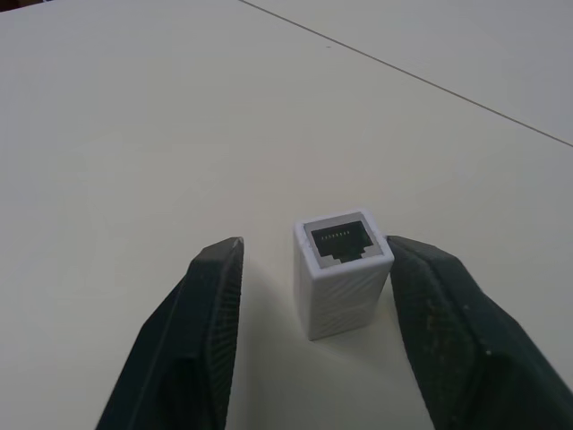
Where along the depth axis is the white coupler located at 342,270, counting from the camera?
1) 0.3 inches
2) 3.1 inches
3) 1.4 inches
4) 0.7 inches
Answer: 2
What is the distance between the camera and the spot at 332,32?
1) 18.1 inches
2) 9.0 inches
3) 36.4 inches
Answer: 2
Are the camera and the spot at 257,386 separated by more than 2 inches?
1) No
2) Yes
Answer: 2
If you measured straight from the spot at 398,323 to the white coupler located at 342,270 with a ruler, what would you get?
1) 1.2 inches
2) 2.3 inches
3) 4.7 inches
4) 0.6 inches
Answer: 1
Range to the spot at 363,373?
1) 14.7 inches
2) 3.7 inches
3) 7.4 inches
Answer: 2
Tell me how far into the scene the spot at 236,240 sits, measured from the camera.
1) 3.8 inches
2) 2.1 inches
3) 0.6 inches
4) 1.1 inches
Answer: 1
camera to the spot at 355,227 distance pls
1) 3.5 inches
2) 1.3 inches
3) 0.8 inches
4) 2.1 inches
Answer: 1
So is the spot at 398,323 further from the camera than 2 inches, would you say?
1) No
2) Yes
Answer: 2
